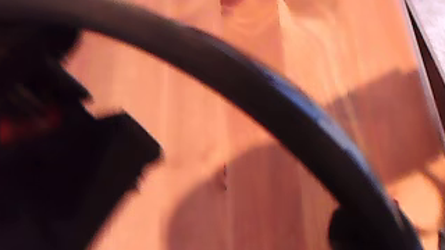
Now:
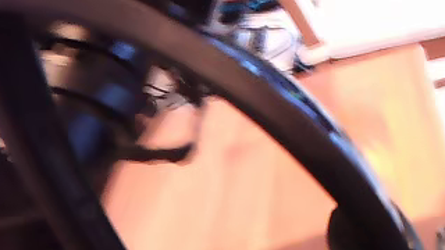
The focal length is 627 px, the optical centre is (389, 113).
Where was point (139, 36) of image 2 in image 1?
moved
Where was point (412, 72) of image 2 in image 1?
out of view
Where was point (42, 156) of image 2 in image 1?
moved
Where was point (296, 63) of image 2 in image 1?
out of view
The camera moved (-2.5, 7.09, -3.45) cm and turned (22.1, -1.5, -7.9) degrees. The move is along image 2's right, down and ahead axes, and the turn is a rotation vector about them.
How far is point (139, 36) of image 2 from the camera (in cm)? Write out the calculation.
In image 1: it moved, so can't triangulate
Depth by eye ≈ 9.5 cm
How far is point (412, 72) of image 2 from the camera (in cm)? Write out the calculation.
In image 1: out of view, so can't triangulate
Depth by eye ≈ 54.5 cm
